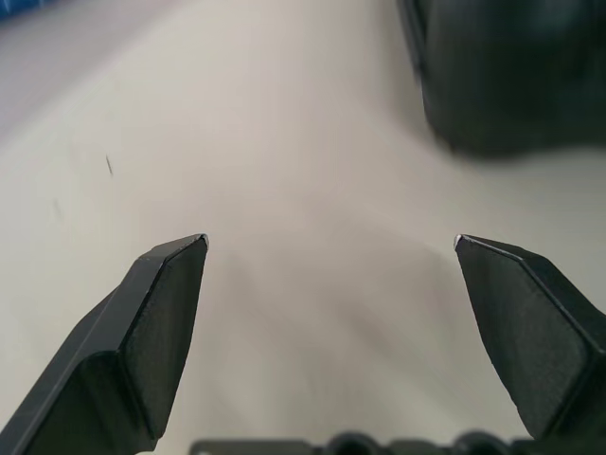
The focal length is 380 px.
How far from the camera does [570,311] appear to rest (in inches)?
2.47

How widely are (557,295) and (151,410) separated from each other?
0.075 m

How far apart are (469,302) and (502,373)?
0.033 metres

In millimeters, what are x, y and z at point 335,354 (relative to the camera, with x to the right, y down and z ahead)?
(11, 42, 125)

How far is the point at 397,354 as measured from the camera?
118mm

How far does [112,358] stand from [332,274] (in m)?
0.091

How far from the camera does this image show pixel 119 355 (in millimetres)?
58

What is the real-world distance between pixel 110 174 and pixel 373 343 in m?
0.170

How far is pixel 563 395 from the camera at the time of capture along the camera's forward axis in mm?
63

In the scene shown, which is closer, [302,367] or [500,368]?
[500,368]

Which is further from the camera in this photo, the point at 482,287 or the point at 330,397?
the point at 330,397

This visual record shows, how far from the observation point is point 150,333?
6.6 cm

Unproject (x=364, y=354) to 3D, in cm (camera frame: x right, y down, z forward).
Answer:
(2.0, 4.1, 12.2)

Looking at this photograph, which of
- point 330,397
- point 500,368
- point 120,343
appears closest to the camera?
point 120,343

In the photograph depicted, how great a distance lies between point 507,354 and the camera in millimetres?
79

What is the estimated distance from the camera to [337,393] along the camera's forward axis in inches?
4.67

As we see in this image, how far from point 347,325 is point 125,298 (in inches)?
3.17

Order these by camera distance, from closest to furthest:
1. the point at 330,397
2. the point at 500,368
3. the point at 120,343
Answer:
the point at 120,343 → the point at 500,368 → the point at 330,397

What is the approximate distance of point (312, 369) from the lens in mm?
124

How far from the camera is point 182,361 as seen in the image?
0.083 meters

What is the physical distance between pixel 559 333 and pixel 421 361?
0.055 meters

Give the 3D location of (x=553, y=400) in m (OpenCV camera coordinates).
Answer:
(0.044, 0.030, 0.065)

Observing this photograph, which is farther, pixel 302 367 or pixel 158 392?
pixel 302 367
